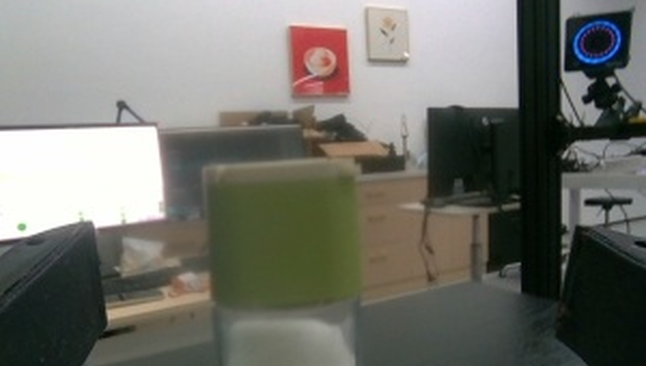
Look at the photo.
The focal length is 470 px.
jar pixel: (x=287, y=302)
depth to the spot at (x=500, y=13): 4.3 metres
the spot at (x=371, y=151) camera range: 3.2 metres
